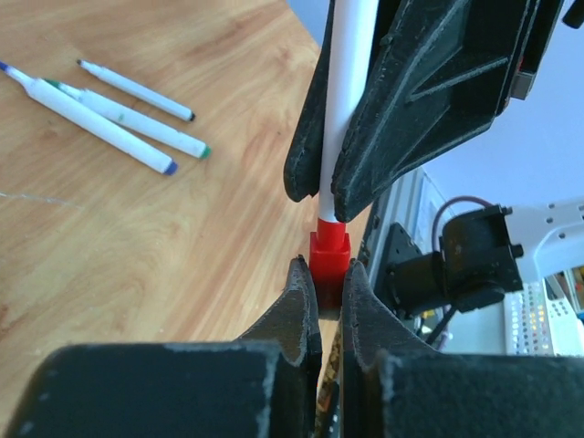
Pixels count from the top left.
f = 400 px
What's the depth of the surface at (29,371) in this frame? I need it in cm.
The surface at (29,371) sits about 19.9 centimeters away.
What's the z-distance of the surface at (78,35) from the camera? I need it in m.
About 0.290 meters from the camera.
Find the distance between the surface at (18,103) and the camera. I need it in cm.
I'd estimate 24.4 centimeters.
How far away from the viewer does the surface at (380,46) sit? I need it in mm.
105 millimeters, roughly.
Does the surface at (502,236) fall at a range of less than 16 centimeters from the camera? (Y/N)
N
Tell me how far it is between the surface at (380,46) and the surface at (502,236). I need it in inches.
Close to 12.2 inches.
